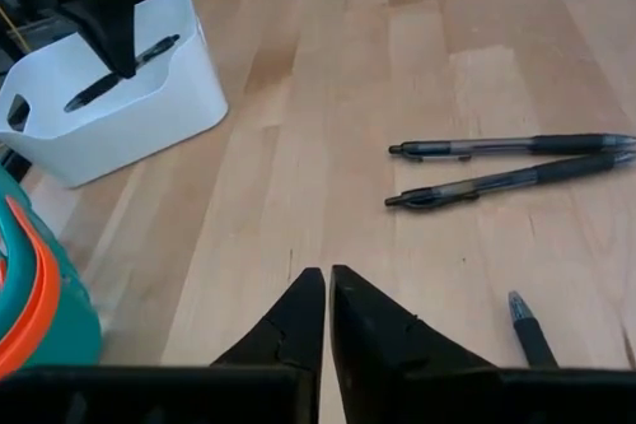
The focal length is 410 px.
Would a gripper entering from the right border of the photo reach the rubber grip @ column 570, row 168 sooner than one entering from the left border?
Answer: yes
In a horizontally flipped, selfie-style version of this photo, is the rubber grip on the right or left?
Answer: left
